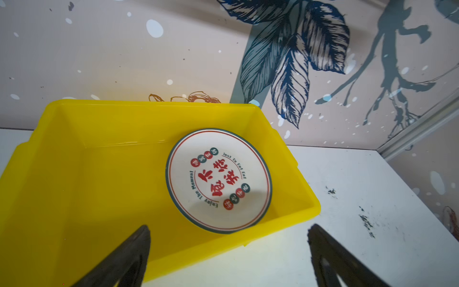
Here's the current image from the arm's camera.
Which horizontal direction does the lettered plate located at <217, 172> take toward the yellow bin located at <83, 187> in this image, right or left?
left
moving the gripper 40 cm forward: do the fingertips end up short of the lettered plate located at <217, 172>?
No
